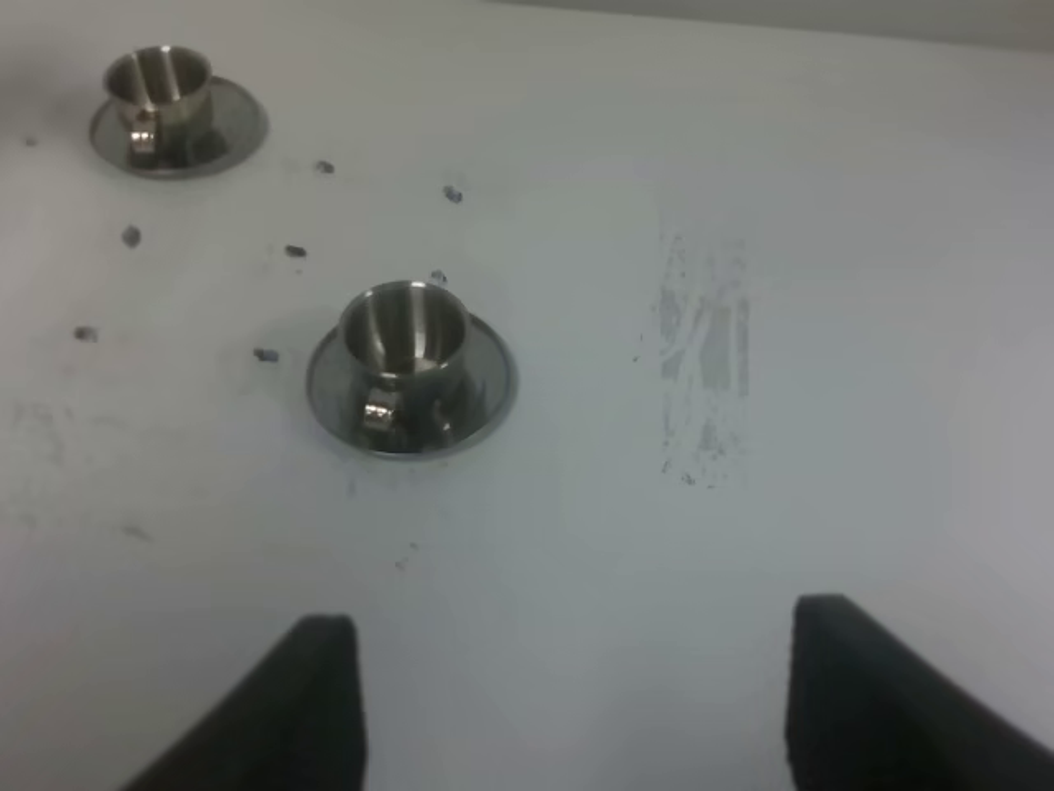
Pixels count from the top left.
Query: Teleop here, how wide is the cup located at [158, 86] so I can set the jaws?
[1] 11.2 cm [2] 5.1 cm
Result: 2
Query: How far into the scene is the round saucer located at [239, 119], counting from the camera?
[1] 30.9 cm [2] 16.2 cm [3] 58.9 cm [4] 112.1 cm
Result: 3
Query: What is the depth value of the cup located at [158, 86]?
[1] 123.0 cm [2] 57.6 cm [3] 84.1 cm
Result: 2
